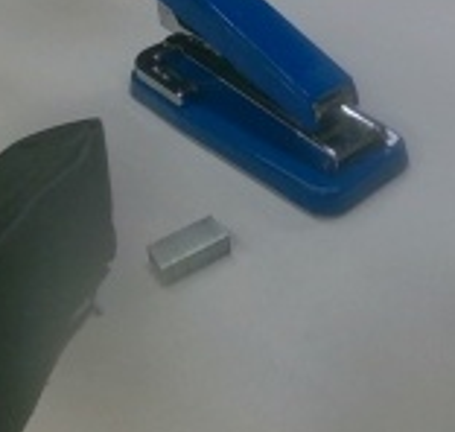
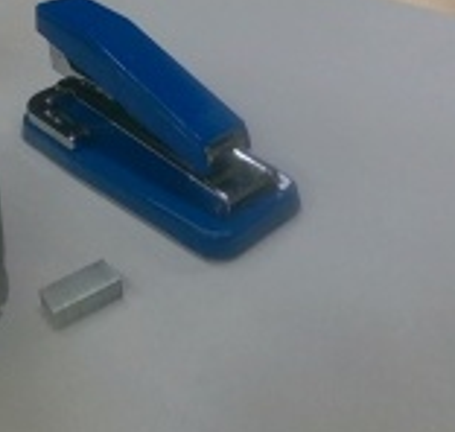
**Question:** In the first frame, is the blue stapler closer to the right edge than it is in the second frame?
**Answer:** Yes.

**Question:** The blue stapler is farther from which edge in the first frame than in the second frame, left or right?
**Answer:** Left.

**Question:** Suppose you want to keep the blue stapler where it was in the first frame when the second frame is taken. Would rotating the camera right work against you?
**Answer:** Yes.

